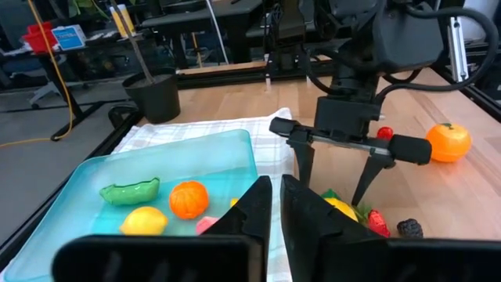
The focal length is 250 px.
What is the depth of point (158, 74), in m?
0.600
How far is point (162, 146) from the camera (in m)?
0.384
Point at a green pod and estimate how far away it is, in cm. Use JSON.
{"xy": [133, 194], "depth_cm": 36.1}
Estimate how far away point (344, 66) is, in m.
0.301
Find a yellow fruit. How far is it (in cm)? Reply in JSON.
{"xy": [145, 222], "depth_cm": 30.0}
